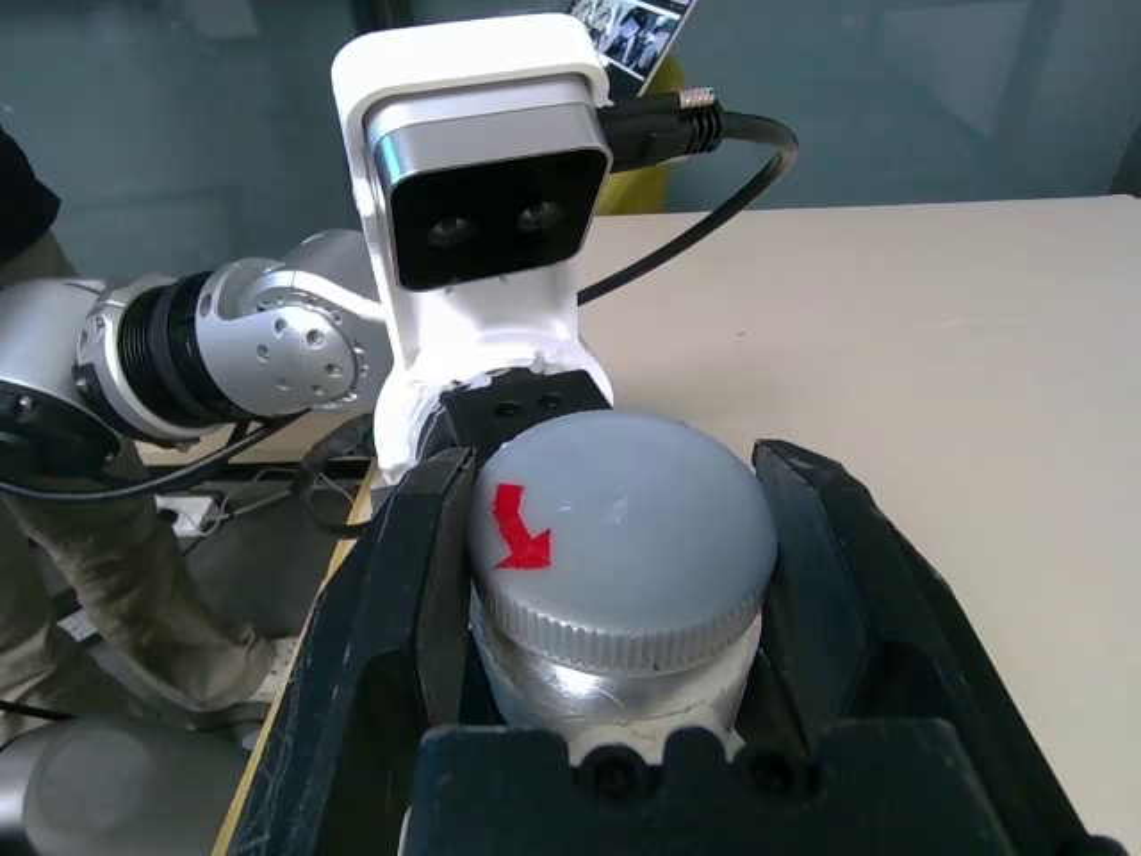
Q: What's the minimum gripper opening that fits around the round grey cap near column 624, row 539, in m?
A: 0.048 m
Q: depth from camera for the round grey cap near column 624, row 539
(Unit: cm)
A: 10.8 cm
